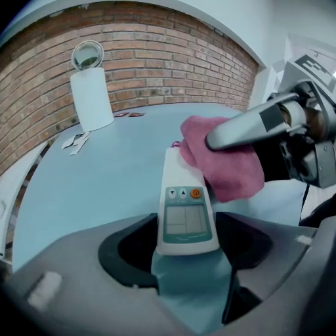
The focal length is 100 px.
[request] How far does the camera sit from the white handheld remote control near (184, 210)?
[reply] About 9.1 cm.
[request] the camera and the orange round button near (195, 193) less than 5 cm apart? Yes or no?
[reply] No.
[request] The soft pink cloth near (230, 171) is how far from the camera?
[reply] About 8.7 cm.
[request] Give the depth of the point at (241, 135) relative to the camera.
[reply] About 7.1 cm.
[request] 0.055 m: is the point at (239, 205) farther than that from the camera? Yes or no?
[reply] Yes.
